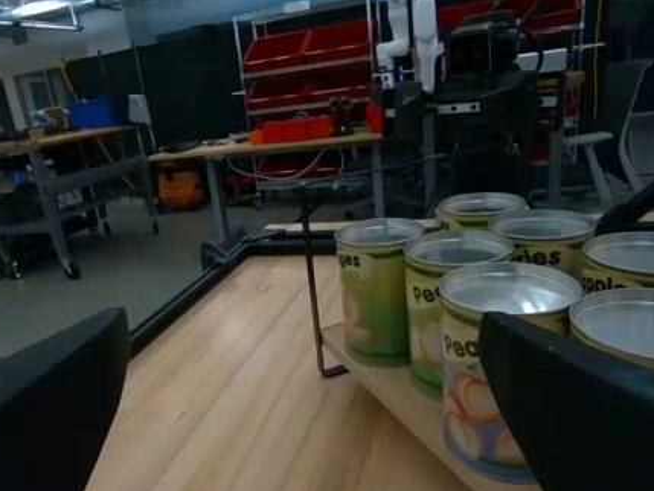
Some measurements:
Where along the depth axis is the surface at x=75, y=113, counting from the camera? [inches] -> about 148.9 in
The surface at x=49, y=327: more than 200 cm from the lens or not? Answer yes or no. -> yes
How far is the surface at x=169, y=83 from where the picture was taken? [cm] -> about 473.5 cm
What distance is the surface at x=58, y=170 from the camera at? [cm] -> about 381.8 cm
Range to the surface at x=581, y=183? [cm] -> about 308.2 cm
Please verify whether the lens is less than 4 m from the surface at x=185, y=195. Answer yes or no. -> no
